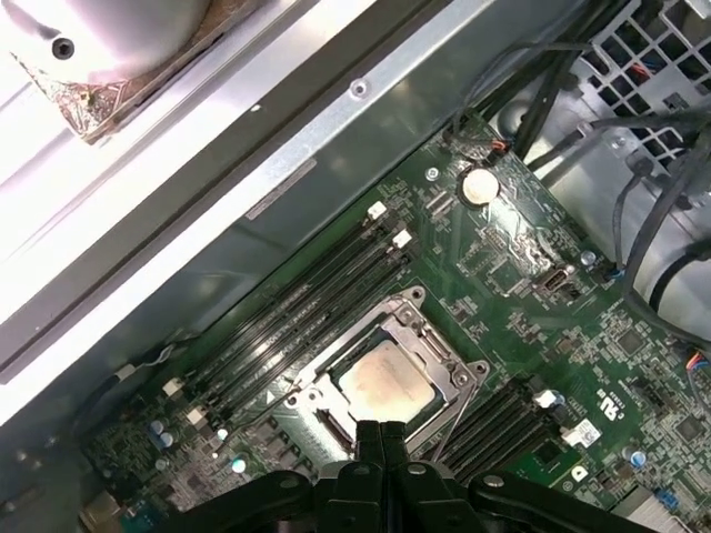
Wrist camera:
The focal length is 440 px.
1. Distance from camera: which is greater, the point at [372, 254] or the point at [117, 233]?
point at [372, 254]
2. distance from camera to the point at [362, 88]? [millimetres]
106
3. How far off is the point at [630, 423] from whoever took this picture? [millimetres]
247
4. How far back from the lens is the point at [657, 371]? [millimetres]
247
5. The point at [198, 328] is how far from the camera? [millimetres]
241
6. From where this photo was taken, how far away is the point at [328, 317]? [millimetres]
251
